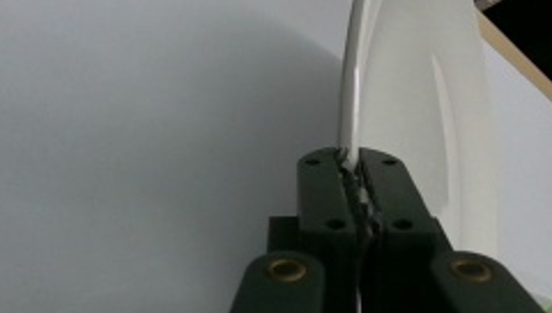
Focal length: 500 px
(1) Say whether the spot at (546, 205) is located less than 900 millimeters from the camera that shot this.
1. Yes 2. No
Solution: 1
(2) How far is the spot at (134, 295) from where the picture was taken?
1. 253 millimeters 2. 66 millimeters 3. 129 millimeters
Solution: 3
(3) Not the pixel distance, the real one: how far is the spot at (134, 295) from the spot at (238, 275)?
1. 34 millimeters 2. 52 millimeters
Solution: 1
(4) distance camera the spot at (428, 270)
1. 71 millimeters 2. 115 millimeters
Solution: 1
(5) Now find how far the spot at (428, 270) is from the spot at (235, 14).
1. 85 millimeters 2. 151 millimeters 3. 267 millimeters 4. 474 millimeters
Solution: 2
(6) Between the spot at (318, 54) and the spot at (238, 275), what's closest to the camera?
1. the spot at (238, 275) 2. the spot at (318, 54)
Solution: 1
